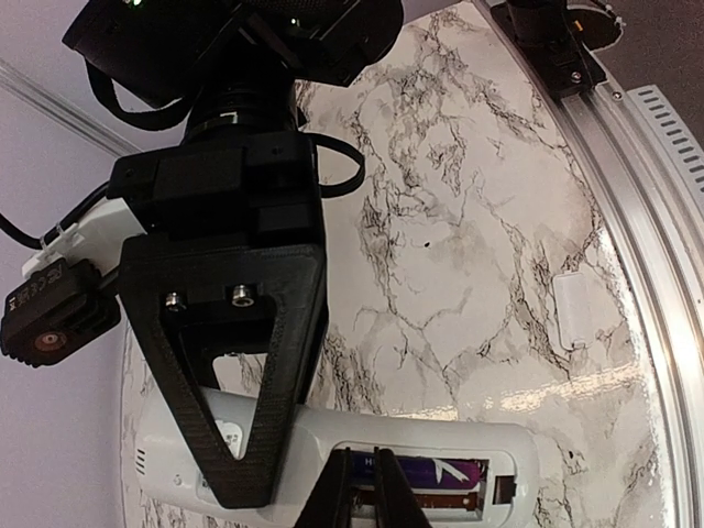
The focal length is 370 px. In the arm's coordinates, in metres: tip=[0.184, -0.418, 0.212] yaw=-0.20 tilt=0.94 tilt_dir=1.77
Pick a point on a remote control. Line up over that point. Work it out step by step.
Remote control: pixel (418, 435)
Where the gripper would land: (365, 464)
Error right in the image ≈ 0.011 m
Error up in the image ≈ 0.007 m
Image right, in the arm's axes = (cos(yaw), sin(yaw)) = (cos(-0.20), sin(-0.20)) = (0.980, -0.199)
Image up, in the arm's axes = (-sin(yaw), cos(yaw)) = (0.199, 0.980)
Move = error right · image right + error up · image up = 0.011 · (0.980, -0.199) + 0.007 · (0.199, 0.980) = (0.012, 0.005) m
New position = tip + move = (0.184, -0.418) + (0.012, 0.005) = (0.196, -0.413) m
Distance to move = √(0.012² + 0.005²) = 0.013 m
Lined up before moving (within 0.02 m)? 0.013 < 0.02, so yes
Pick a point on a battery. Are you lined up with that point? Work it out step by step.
Battery: pixel (431, 474)
Where the gripper would land: (365, 464)
Error right in the image ≈ 0.015 m
Error up in the image ≈ -0.005 m
Image right, in the arm's axes = (cos(yaw), sin(yaw)) = (cos(-0.20), sin(-0.20)) = (0.980, -0.199)
Image up, in the arm's axes = (-sin(yaw), cos(yaw)) = (0.199, 0.980)
Move = error right · image right + error up · image up = 0.015 · (0.980, -0.199) + (-0.005) · (0.199, 0.980) = (0.014, -0.008) m
New position = tip + move = (0.184, -0.418) + (0.014, -0.008) = (0.198, -0.426) m
Distance to move = √(0.014² + (-0.008)²) = 0.016 m
Lined up (within 0.02 m)? 0.016 < 0.02, so yes
